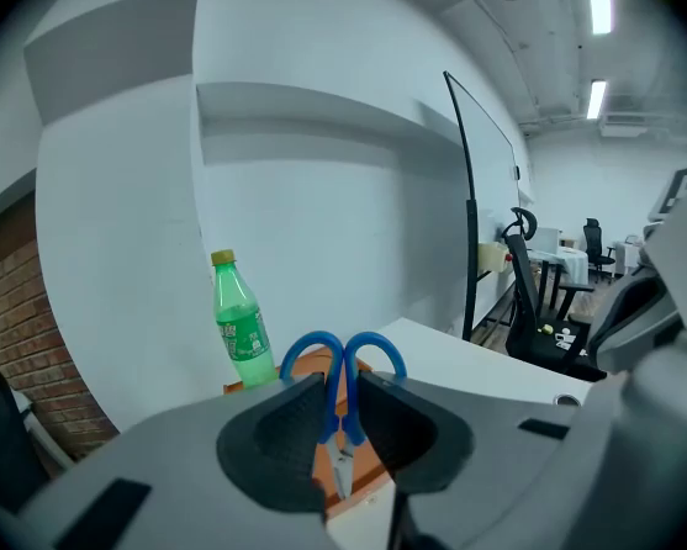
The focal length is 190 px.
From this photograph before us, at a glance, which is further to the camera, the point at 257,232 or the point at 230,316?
the point at 257,232

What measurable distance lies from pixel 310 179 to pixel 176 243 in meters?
0.440

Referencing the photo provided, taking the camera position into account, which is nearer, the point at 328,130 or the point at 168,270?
the point at 168,270

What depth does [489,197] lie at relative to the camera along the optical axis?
70.4cm

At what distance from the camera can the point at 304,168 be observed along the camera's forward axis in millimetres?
554

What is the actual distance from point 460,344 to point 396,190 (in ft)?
2.172

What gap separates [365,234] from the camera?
2.352 ft

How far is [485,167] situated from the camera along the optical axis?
2.205ft

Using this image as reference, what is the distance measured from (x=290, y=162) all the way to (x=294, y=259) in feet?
1.027

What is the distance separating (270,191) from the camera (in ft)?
1.678

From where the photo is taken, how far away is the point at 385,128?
2.102 feet

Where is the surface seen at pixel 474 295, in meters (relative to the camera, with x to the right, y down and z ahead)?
(0.527, 0.078, 0.663)

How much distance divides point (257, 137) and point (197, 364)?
0.629m

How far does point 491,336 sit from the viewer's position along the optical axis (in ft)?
5.026

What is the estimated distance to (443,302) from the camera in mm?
1122

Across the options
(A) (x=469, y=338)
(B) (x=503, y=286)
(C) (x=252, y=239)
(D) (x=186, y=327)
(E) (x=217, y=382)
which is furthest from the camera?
(B) (x=503, y=286)

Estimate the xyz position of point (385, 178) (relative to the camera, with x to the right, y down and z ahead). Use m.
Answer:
(0.178, -0.411, 0.735)

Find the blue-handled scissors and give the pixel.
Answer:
(342, 391)
